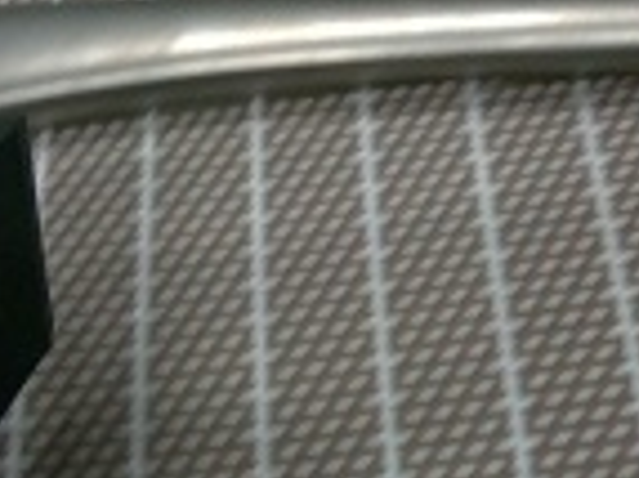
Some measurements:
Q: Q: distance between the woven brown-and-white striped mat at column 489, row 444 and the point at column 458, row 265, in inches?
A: ~0.7 in
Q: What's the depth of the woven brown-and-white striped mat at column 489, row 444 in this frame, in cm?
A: ~9.7 cm
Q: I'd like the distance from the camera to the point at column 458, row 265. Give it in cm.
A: ~10.4 cm
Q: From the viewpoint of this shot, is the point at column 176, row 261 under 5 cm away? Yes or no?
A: no
